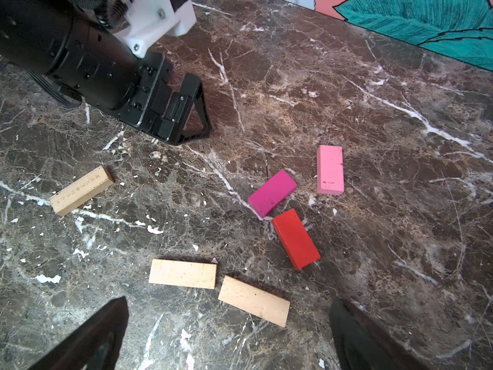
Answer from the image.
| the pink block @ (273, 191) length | 62 millimetres |
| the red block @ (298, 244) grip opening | 32 millimetres |
